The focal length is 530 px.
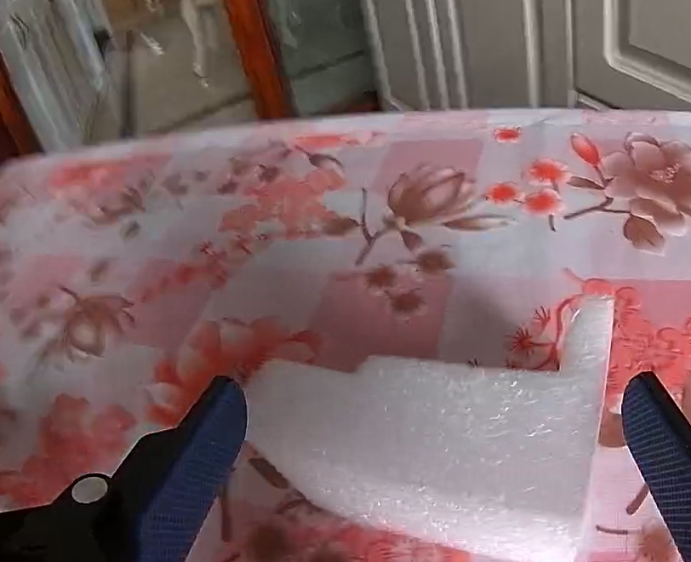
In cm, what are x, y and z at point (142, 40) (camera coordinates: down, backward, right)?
(-190.6, -377.5, -174.5)

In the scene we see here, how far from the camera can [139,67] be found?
3.102m

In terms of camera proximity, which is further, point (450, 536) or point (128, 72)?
point (128, 72)

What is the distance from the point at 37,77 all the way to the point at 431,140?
1875mm

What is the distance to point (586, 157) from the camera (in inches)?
10.02

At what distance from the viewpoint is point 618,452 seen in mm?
144

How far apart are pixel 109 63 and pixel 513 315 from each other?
4.066m

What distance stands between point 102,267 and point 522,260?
23.6 centimetres

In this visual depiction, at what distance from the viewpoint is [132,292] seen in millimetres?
268

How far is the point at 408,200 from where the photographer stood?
264 mm

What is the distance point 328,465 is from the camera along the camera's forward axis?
0.148 m

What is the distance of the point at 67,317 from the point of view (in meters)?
0.269

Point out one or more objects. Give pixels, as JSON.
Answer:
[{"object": "flat white foam slab", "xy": [458, 440]}]

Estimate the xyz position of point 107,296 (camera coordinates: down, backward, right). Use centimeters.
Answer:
(1.0, -27.1, -13.3)

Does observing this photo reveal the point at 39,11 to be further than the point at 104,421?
Yes

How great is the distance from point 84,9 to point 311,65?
2.583 m

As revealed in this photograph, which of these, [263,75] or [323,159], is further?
[263,75]

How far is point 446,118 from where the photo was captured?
31.6 centimetres
